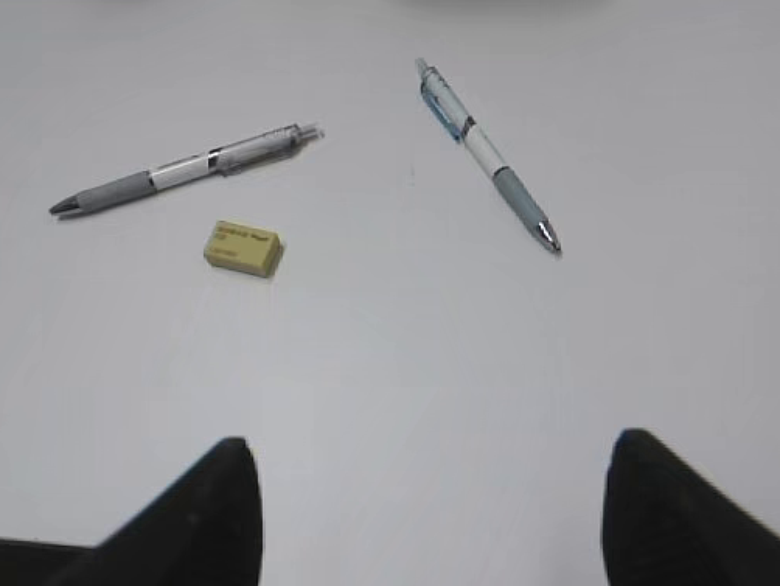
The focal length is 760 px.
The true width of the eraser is 2.4 centimetres.
